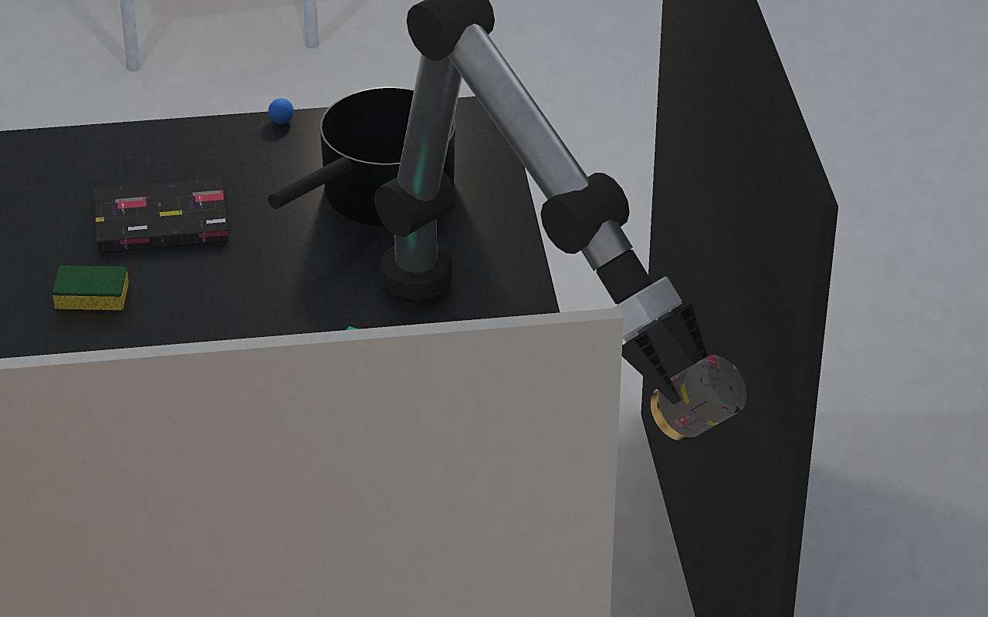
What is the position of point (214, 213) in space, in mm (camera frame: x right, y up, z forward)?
(-412, 140, 3784)

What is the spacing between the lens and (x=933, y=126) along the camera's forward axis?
5.235 metres

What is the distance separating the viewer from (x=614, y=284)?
3.297m

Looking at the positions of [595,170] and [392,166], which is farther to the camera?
[595,170]

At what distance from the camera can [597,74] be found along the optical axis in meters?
5.379

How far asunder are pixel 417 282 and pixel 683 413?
52.6 centimetres

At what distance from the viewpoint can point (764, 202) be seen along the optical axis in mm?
3382

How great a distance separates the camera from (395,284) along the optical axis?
3648mm

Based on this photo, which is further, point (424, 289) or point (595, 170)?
point (595, 170)

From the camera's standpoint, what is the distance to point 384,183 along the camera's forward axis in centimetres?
373.9

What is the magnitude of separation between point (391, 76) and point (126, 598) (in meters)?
2.240

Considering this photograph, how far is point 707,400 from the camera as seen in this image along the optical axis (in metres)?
3.257

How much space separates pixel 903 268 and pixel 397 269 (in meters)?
1.523

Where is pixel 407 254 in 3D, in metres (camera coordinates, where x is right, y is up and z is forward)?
(-0.123, 0.077, 3.632)

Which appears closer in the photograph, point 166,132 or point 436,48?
point 436,48

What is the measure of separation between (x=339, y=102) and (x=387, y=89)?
0.080m

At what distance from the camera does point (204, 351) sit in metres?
3.080
